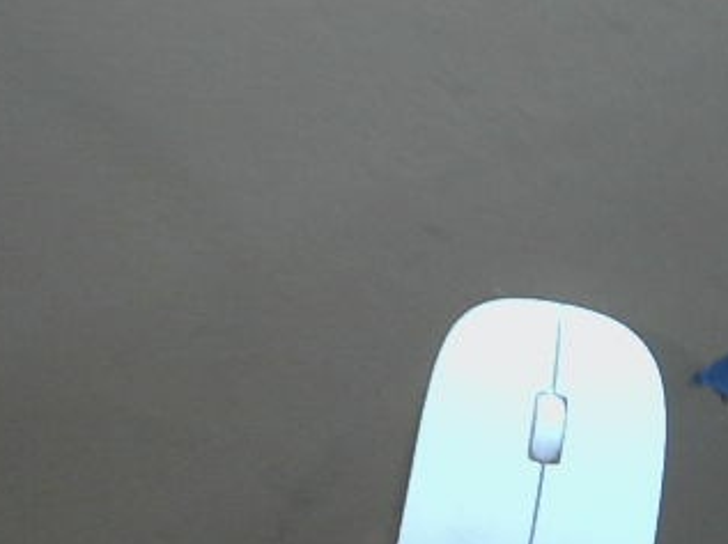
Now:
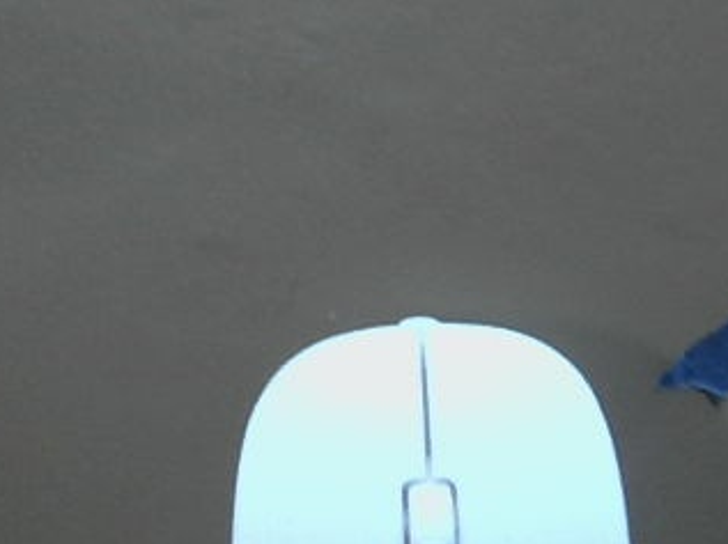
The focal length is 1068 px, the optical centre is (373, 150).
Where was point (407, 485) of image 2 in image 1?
[539, 394]
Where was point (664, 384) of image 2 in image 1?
[694, 381]
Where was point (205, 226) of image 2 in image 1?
[435, 216]
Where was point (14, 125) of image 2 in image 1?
[335, 128]
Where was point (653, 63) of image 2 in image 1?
[727, 178]
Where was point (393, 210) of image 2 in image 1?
[552, 232]
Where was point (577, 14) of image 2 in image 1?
[688, 139]
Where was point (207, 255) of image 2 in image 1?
[431, 235]
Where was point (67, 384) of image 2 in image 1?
[324, 296]
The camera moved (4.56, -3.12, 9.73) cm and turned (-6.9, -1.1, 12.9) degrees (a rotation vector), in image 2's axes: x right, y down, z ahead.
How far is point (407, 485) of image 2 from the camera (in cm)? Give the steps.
Match in image 1: (539, 394)
Lens distortion: small
Corrected for the turn = (539, 394) rotated by (6.9, 1.1, -12.9) degrees = (592, 219)
Parallax in y = 219 - 485 = -266 px
Pixels from centre = 219 - 150 = 69 px
Depth = (focal length · move down - pixels from centre · move ahead) / parallax = (1068 · (-3.12) - 69 · 9.73) / (-266) = (-3332.16 - 671.37) / (-266) = -4003.53 / (-266) = 15.1 cm
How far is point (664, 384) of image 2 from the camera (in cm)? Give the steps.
Match in image 1: (694, 381)
Lens distortion: small
Corrected for the turn = (694, 381) rotated by (6.9, 1.1, -12.9) degrees = (740, 173)
Parallax in y = 173 - 384 = -211 px
Pixels from centre = 173 - 150 = 23 px
Depth = (focal length · move down - pixels from centre · move ahead) / parallax = (1068 · (-3.12) - 23 · 9.73) / (-211) = (-3332.16 - 223.79) / (-211) = -3555.95 / (-211) = 16.9 cm
